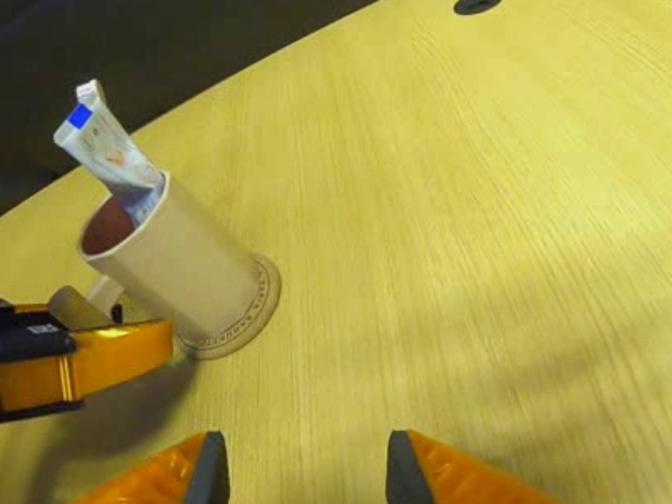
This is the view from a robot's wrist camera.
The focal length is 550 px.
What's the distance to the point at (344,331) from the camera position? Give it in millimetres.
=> The point at (344,331) sits about 302 millimetres away.
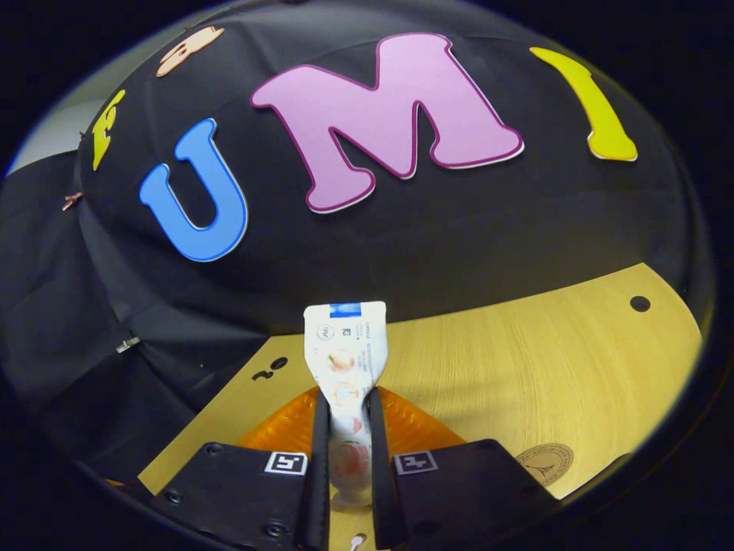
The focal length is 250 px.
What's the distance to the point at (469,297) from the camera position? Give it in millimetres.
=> The point at (469,297) sits about 466 millimetres away.
